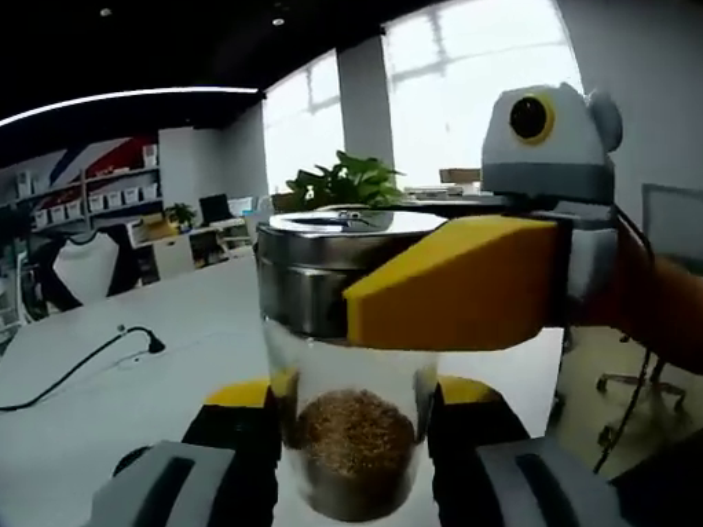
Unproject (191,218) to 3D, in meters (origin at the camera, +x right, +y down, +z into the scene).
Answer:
(-1.760, -0.485, 2.817)

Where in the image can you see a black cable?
(79,363)

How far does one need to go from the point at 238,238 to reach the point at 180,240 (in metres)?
0.604

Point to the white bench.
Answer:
(114, 394)

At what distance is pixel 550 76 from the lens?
4.661 feet

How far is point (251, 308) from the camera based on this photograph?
2.137ft

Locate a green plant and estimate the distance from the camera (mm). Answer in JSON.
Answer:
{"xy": [343, 180], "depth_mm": 869}

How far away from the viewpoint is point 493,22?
152.7 centimetres

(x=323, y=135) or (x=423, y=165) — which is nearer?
(x=423, y=165)

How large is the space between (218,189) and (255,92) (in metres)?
1.952

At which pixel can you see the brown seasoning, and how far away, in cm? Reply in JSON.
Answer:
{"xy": [352, 436], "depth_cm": 7.4}

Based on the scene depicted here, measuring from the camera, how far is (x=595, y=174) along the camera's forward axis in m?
0.090

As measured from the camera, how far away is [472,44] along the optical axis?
5.688ft

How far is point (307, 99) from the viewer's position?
3.219m

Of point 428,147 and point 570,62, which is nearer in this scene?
point 570,62

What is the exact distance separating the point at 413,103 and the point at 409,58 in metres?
0.476

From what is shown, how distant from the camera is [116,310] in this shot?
664mm

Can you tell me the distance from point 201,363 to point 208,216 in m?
2.998

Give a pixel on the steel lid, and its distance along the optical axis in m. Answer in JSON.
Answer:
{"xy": [347, 262], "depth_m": 0.057}

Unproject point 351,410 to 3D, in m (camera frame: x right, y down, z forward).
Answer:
(0.000, 0.040, 0.072)

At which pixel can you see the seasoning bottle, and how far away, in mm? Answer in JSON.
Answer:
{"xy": [350, 379], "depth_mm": 70}

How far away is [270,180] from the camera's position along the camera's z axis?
4.156 m

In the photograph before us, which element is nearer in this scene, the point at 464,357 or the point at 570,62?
the point at 464,357
